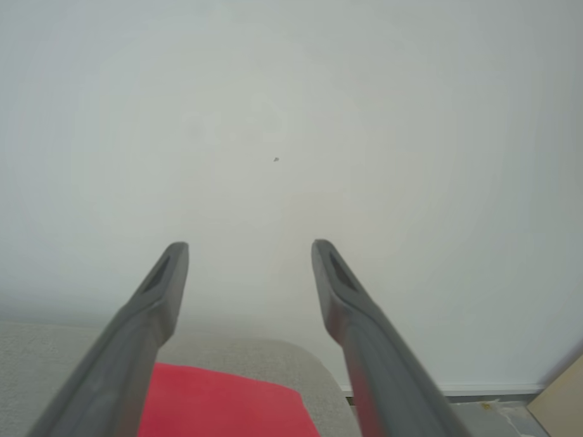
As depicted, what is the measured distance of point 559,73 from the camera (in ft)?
1.53

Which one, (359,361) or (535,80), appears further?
(535,80)

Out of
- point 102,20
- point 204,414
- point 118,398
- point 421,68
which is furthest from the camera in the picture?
point 421,68

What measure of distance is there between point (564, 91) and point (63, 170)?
27.41 inches

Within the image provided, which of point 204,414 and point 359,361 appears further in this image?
point 204,414

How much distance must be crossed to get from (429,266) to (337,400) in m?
0.31

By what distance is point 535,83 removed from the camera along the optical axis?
46.5cm

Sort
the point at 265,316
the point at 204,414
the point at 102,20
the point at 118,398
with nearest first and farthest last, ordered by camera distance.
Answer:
1. the point at 118,398
2. the point at 204,414
3. the point at 102,20
4. the point at 265,316

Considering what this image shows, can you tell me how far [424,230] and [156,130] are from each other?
1.420ft

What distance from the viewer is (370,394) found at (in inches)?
2.56

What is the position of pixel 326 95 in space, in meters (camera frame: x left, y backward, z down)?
(-0.042, -0.409, -0.154)

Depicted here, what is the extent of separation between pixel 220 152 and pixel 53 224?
0.25 m

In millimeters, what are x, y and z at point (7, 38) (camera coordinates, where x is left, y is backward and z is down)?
(299, -305, -191)

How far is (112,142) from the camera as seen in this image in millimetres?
370

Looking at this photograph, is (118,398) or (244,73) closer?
(118,398)

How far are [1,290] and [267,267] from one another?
398 millimetres

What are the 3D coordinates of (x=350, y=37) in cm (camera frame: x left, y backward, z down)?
(-6.8, -38.6, -21.2)

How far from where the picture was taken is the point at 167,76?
35.7 cm

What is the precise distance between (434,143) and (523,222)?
0.25 meters

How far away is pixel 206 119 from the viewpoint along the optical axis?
1.269ft

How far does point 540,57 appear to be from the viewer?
451 millimetres

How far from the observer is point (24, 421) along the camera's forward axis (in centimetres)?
21.8

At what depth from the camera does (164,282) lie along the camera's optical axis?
0.281 ft
